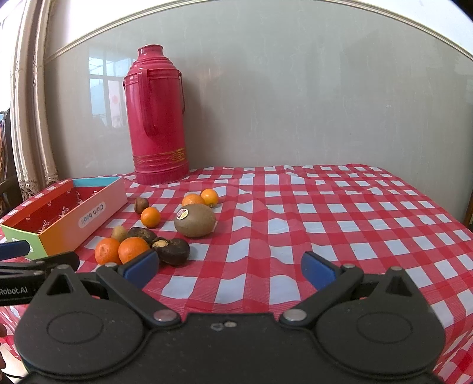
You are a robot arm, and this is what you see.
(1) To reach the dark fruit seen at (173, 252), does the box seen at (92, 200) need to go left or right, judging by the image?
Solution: right
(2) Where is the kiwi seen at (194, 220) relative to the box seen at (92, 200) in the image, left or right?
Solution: right
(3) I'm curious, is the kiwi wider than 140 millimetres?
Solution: no
